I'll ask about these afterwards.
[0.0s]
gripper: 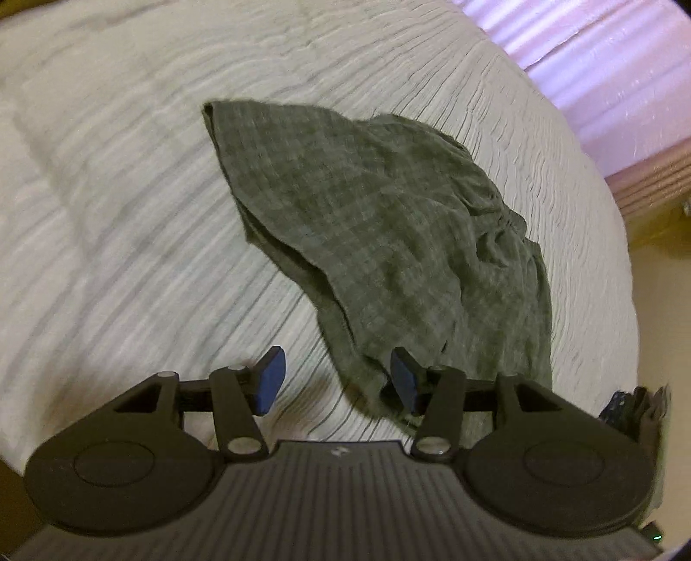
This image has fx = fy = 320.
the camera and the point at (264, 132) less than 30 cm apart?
yes
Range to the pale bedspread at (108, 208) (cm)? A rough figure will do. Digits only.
17
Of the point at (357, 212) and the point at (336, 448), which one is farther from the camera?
point at (357, 212)
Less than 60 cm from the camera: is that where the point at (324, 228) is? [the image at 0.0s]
yes
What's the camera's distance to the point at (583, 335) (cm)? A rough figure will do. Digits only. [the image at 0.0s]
49
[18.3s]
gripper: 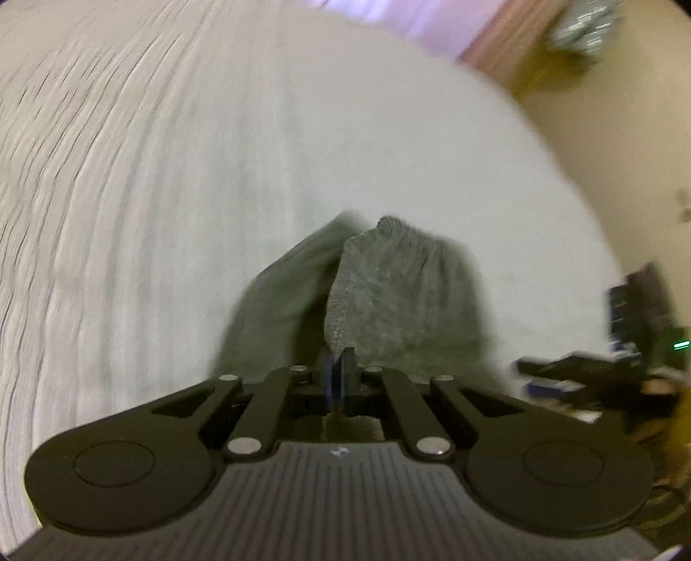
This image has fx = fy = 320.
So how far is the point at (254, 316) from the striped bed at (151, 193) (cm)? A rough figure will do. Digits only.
13
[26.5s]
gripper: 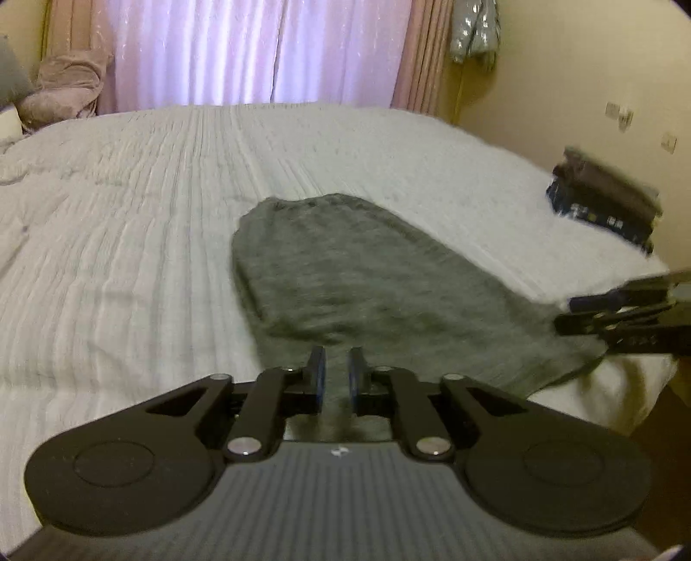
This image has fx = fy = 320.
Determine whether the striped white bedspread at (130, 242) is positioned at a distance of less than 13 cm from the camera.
no
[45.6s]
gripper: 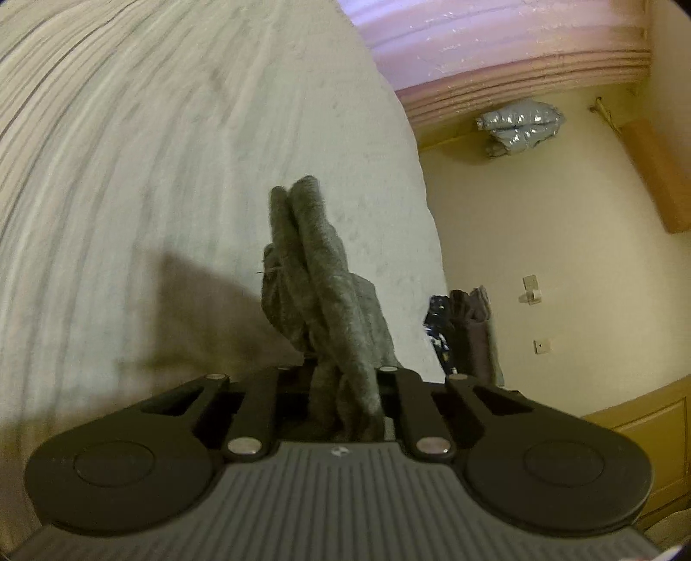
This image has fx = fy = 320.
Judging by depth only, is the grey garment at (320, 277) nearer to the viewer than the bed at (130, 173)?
yes
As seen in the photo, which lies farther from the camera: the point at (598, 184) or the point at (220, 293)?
point at (598, 184)
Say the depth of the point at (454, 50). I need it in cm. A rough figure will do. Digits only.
153
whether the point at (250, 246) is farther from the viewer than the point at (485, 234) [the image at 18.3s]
no
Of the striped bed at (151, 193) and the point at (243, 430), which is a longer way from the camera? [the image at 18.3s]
striped bed at (151, 193)
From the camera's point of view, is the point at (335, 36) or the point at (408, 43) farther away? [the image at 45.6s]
point at (408, 43)
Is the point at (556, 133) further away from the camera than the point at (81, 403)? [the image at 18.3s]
yes
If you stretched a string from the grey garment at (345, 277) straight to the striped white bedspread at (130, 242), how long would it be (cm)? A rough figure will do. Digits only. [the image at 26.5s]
24
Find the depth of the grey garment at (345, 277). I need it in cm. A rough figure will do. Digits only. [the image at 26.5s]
27
